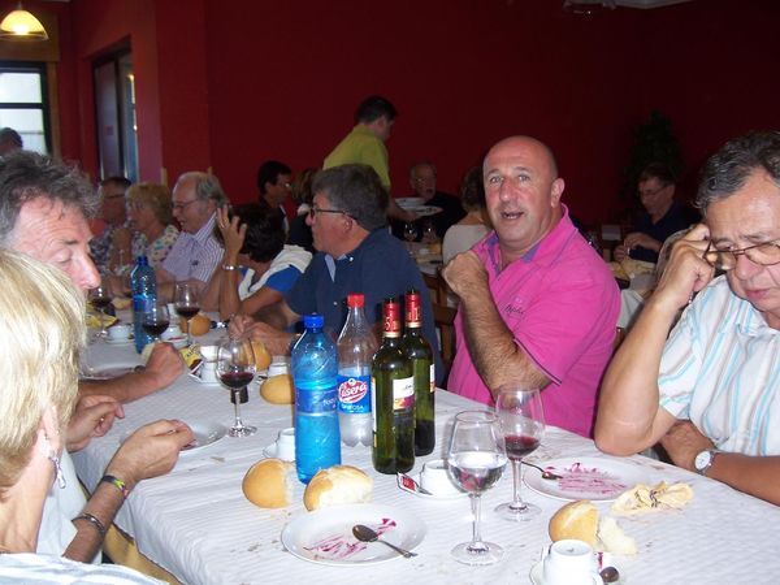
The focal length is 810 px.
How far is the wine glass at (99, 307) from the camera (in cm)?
277.3
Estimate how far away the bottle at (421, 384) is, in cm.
157.4
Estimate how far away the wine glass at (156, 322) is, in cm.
234.0
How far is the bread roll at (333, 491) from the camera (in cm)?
124.7
